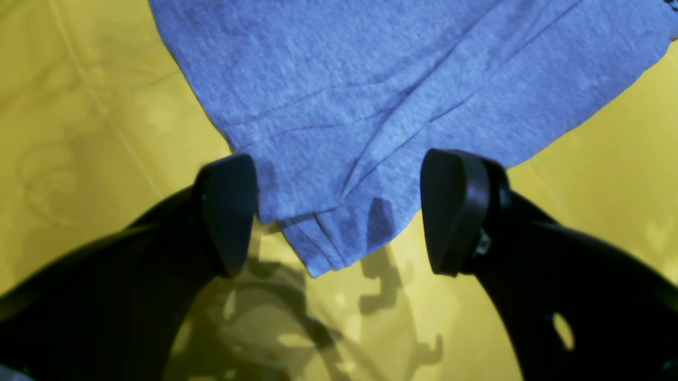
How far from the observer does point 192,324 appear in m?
0.16

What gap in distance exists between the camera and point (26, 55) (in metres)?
0.18

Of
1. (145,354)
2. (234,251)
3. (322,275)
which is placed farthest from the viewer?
(322,275)

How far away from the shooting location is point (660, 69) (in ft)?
0.81

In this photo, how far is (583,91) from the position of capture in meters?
0.21

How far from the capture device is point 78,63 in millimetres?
180

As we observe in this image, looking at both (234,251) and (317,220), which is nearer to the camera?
(234,251)

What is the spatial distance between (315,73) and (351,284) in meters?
0.14

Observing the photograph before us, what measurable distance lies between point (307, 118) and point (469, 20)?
144 millimetres

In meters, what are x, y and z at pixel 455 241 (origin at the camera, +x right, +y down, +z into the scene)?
(0.030, 0.013, 0.077)

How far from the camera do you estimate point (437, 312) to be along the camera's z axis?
18.0cm

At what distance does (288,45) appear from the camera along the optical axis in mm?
188

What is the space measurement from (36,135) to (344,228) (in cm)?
19.6

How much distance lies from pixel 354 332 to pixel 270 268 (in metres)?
0.06

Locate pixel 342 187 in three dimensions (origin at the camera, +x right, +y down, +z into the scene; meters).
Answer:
(-0.001, -0.004, 0.178)

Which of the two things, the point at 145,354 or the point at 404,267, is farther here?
the point at 404,267

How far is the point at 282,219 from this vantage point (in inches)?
6.72

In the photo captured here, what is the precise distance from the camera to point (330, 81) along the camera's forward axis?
189 mm

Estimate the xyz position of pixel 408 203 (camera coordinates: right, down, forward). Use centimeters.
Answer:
(4.1, 0.6, 18.4)

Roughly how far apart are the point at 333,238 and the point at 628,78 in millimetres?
264

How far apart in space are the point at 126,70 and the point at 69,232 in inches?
4.13

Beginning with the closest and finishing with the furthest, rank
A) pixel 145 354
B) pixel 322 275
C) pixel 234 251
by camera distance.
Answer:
pixel 145 354 < pixel 234 251 < pixel 322 275
